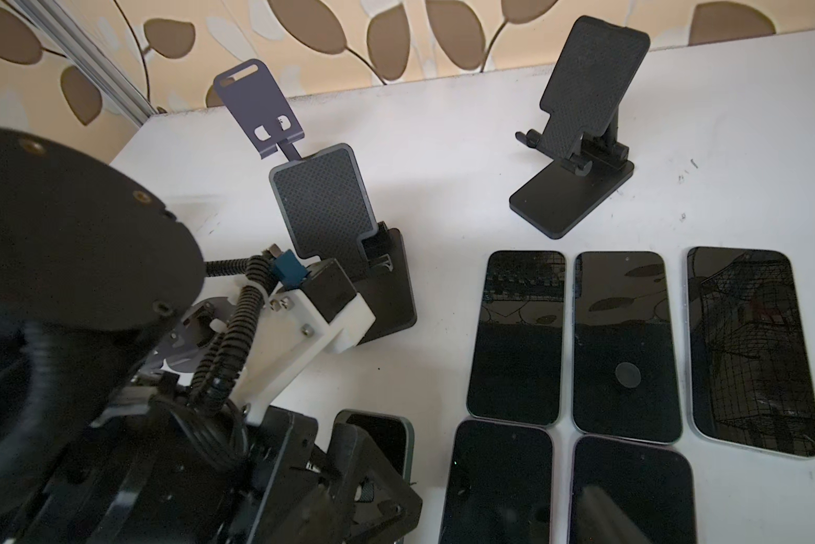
Which way is the phone stand at pixel (602,53) from the fingertips, left or right, and how far, in cm? Round it. 12 right
on the wrist cam picture how far up or down is the phone stand at pixel (602,53) from where the fingers aim
Answer in cm. Round it. 13 up
Tell me the along-axis distance from the gripper's tips to the phone stand at pixel (602,53). Answer in cm. Round it. Digits only. 26
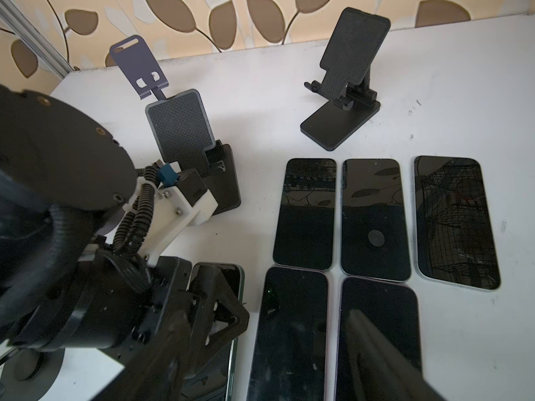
Which way is the phone stand at pixel (361,29) from the fingertips, left or right, and how far, in cm? Round it. 11 right
on the wrist cam picture how far up or down is the phone stand at pixel (361,29) from where the fingers aim
Answer in cm. Round it. 13 up
Tell me the along-axis distance from the gripper's tips to the phone stand at pixel (361,29). Answer in cm. Round it. Digits only. 26
